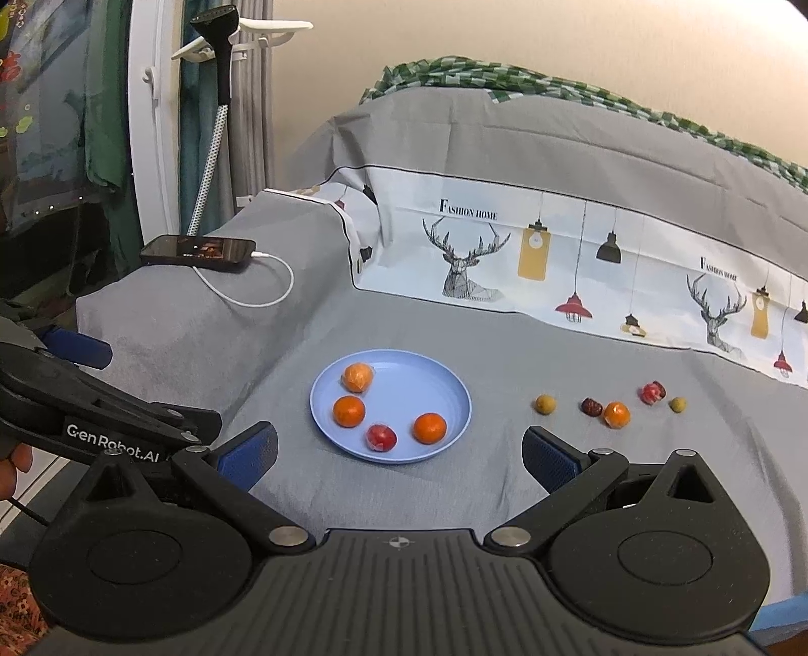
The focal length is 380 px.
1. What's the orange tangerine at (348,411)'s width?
About 1.5 inches
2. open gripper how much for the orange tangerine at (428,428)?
About 1.5 inches
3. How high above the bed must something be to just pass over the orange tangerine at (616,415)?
About 0.9 inches
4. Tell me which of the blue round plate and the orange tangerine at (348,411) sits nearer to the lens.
The orange tangerine
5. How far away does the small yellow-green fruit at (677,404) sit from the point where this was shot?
About 18.9 inches
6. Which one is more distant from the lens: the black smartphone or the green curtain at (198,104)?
The green curtain
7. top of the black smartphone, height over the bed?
About 7.4 inches
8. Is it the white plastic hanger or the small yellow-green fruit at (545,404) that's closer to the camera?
The small yellow-green fruit
